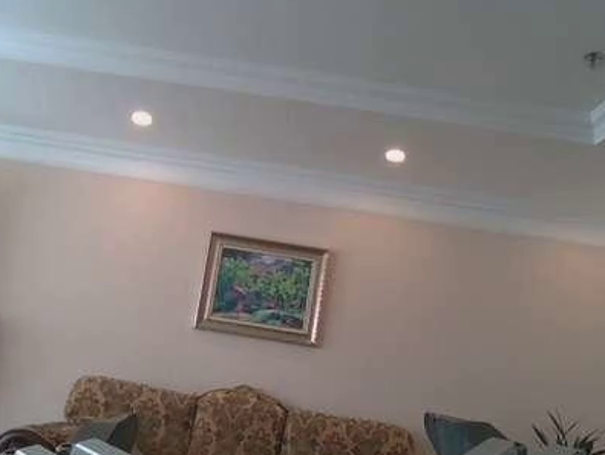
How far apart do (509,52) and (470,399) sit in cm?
206.5

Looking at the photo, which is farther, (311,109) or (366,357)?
(366,357)

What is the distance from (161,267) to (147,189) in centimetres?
53.3

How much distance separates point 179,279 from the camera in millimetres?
3747

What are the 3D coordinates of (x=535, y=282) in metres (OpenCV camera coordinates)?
(1.497, 0.365, 3.962)

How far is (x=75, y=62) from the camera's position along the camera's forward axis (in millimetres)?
3014

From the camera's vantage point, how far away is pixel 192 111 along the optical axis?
339.0cm

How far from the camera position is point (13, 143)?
3.865 metres

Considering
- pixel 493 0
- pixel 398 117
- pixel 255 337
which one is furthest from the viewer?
pixel 255 337

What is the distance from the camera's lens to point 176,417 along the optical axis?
325.3 centimetres

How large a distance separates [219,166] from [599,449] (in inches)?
115.50

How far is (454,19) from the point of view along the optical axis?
2564 mm

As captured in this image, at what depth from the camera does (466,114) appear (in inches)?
123.20

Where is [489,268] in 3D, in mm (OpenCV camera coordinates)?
(1201, 276, 3959)

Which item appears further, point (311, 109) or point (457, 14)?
point (311, 109)

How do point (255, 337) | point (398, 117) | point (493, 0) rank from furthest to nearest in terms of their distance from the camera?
1. point (255, 337)
2. point (398, 117)
3. point (493, 0)

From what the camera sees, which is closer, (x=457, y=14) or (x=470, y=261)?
(x=457, y=14)

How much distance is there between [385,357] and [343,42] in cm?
191.9

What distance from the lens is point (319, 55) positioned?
9.619ft

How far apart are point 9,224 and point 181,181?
1142mm

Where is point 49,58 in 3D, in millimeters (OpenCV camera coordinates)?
(-1278, -850, 3005)

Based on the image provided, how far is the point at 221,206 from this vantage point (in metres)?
3.908

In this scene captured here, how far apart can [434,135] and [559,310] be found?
1.521 metres
